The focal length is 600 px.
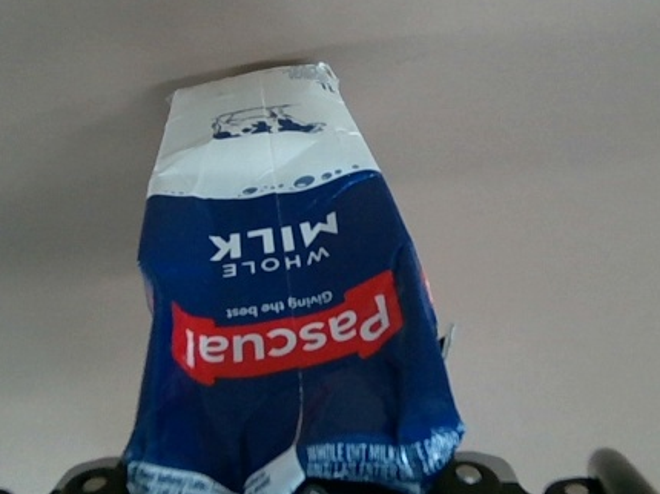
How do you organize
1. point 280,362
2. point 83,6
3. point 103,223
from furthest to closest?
point 103,223, point 83,6, point 280,362

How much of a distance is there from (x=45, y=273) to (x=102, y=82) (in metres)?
0.12

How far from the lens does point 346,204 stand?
14.5 centimetres

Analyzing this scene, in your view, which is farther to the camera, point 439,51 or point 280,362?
point 439,51

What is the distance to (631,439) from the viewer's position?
0.48 metres

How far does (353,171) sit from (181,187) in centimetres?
4.6

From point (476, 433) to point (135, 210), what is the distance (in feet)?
0.97

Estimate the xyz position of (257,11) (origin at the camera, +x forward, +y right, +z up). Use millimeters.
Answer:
(269, -34, 110)

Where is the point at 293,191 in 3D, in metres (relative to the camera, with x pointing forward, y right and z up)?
(0.151, -0.009, 0.014)

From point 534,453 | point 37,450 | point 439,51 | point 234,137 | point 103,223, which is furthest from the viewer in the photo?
point 534,453

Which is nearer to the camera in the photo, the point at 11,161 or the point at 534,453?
the point at 11,161

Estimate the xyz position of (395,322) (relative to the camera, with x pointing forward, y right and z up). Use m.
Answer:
(0.119, 0.013, -0.015)

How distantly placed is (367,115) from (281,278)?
19.2 cm

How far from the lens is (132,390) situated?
0.39 meters

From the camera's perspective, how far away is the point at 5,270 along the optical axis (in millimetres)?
329

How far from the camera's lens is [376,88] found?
296 mm

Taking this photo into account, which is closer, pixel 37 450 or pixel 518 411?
pixel 37 450

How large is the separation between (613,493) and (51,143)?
0.28 meters

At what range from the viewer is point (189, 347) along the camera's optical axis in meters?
0.12

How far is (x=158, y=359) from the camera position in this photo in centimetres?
11.8

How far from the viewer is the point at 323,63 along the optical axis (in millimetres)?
284

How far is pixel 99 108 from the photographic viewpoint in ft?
0.94

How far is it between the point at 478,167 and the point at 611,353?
190mm
